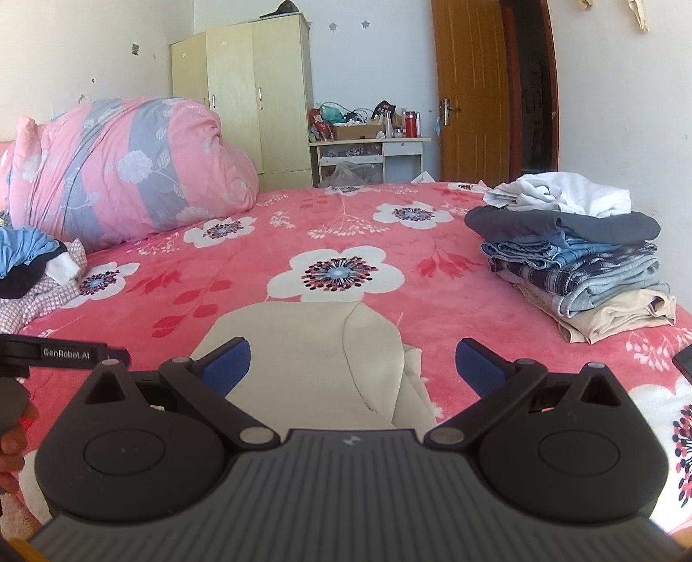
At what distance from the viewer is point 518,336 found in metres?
0.383

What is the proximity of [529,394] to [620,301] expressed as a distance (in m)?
0.398

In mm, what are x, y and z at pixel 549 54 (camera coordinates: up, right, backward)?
(1398, 1305, -1491)

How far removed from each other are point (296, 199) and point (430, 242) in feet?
2.261

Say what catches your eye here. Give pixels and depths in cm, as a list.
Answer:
- beige garment [303,368]: 29.2 cm
- bed [242,294]: 55.5 cm

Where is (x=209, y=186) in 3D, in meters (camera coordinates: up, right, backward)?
(0.260, -0.463, -0.961)

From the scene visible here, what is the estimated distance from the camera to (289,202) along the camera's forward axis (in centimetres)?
117.4

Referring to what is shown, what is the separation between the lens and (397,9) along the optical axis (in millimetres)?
2068

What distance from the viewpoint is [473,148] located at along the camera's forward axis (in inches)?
89.22

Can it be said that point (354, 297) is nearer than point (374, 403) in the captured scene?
No

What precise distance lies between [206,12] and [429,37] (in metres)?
2.027

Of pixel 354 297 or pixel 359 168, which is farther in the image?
pixel 359 168

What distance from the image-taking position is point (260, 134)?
7.054ft

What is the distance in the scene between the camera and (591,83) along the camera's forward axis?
1.182 meters

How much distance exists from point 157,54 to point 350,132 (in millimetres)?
1657

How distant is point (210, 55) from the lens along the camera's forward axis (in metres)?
1.844

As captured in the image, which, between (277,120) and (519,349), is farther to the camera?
(277,120)

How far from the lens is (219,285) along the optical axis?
59.6 cm
